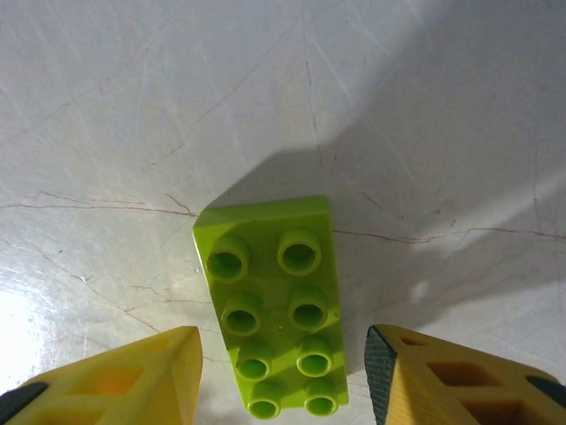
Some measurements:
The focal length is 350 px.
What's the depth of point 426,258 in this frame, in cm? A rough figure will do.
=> Approx. 9 centimeters
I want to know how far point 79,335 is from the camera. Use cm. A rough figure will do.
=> Approx. 11 centimeters
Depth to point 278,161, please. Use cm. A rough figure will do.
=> Approx. 8 centimeters
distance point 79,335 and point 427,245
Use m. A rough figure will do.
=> Approx. 0.11 meters
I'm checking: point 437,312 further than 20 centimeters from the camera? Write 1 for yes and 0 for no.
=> 0
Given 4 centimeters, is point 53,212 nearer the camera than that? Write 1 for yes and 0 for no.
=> 0
